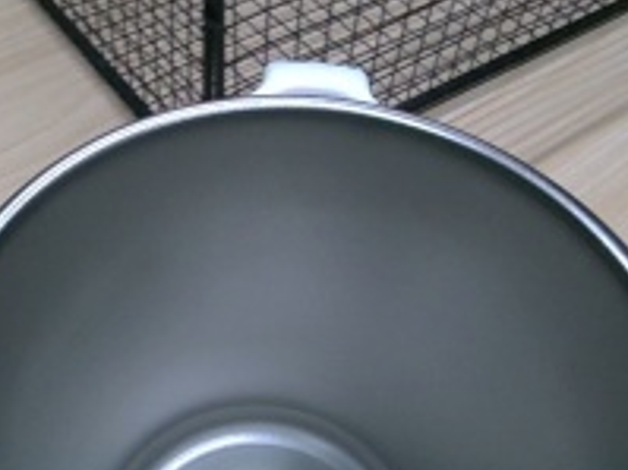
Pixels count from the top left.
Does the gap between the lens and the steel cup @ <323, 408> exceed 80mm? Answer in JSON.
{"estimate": true}
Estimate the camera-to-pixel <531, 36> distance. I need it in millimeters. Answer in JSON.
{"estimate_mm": 368}
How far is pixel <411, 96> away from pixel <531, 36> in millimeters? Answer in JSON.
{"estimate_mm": 85}
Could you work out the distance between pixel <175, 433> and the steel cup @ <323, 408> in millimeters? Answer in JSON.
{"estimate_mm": 24}
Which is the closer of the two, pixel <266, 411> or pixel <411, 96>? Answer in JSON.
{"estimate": "pixel <266, 411>"}
